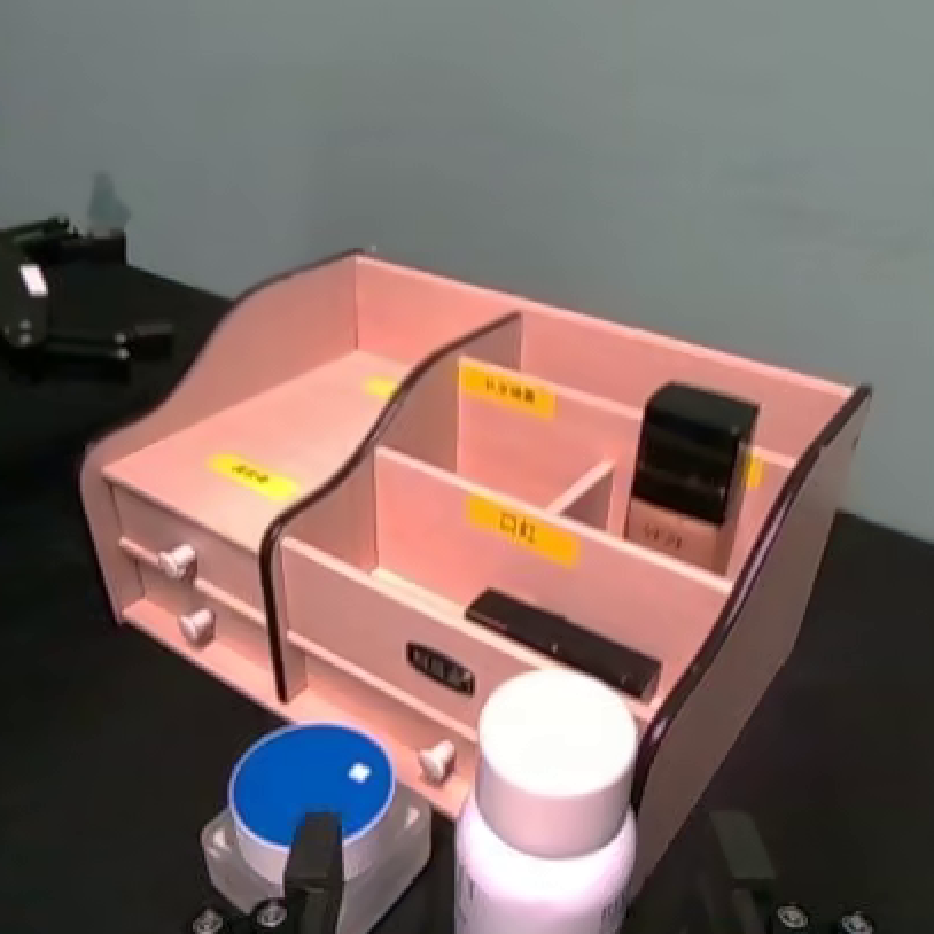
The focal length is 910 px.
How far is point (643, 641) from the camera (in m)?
0.333
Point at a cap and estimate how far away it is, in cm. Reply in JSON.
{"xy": [558, 735], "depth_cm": 19.6}
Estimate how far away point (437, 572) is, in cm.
38.4
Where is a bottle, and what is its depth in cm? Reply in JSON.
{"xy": [547, 827], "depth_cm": 19.2}
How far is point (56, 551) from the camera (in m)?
0.482
